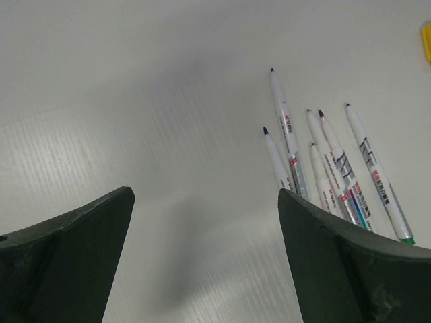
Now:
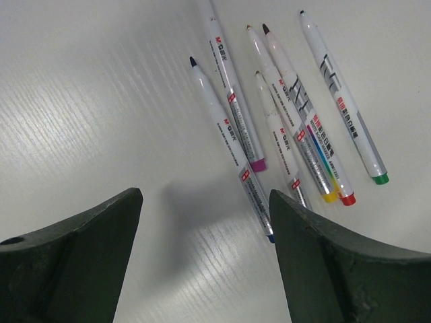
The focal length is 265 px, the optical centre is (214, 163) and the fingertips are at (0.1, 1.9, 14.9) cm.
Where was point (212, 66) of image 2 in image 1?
[278, 134]
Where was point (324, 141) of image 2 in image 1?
[363, 204]
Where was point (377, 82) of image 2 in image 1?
[403, 162]
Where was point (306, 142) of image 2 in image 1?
[348, 203]
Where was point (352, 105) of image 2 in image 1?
[385, 177]
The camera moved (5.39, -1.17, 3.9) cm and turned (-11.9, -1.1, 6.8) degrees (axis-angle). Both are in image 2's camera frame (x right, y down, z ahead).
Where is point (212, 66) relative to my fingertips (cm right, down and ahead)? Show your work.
Match in image 1: (278, 134)
Lens distortion: small
Without the rotation = (278, 134) rotated by (11.9, 1.1, -6.8) degrees = (279, 68)
Disparity in x = 279 - 212 = 67 px
Pixels from centre = 279 - 214 = 65 px
Depth = (focal length * move right - pixels from centre * move ahead) / disparity = (265 * 5.39 - 65 * 3.9) / 67 = (1428.35 - 253.5) / 67 = 1174.85 / 67 = 17.5 cm
Right of the camera = (x - centre x) * depth / focal length = (212 - 214) * 17.5 / 265 = -0.1 cm
Down from the camera = (y - centre y) * depth / focal length = (66 - 163) * 17.5 / 265 = -6.4 cm
From the fingertips = (right, down, depth) - fingertips = (-0.1, -6.4, 17.5) - (0.1, 1.9, 14.9) = (-0.2, -8.3, 2.6) cm
Between the fingers? no
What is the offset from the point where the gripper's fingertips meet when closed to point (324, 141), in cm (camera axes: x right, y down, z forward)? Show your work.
Match in image 1: (363, 204)
Lens distortion: small
Without the rotation = (363, 204) rotated by (11.9, 1.1, -6.8) degrees = (370, 131)
Disparity in x = 370 - 324 = 46 px
Pixels from centre = 370 - 214 = 156 px
Depth = (focal length * move right - pixels from centre * move ahead) / disparity = (265 * 5.39 - 156 * 3.9) / 46 = (1428.35 - 608.4) / 46 = 819.95 / 46 = 17.8 cm
Right of the camera = (x - centre x) * depth / focal length = (324 - 214) * 17.8 / 265 = 7.4 cm
Down from the camera = (y - centre y) * depth / focal length = (141 - 163) * 17.8 / 265 = -1.5 cm
From the fingertips = (right, down, depth) - fingertips = (7.4, -1.5, 17.8) - (0.1, 1.9, 14.9) = (7.3, -3.4, 2.9) cm
Between the fingers? no
